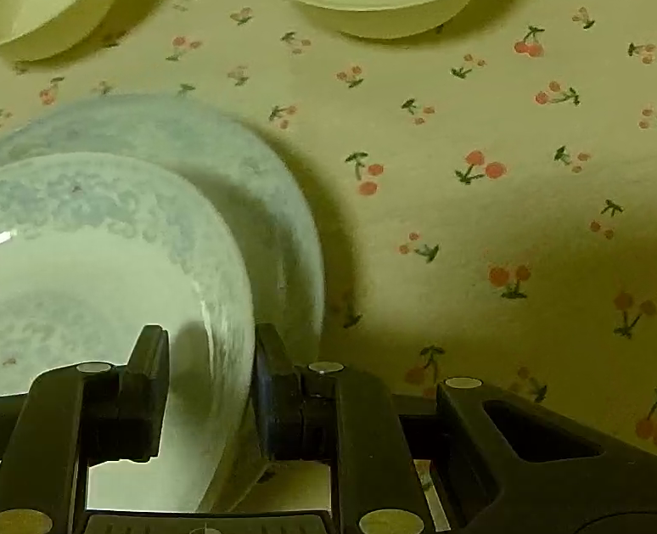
What depth would a depth sensor at the camera report for the point at [331, 140], in millimeters? Just the number. 235
What depth would a depth sensor at the camera report for the point at [419, 98], in millimeters? Just the number. 236
What depth would a depth sensor at the camera report for the point at [114, 115], in millimeters? Just the number. 227
What depth would a depth sensor at the camera report for the point at [221, 74], in millimeters? Just the number. 258
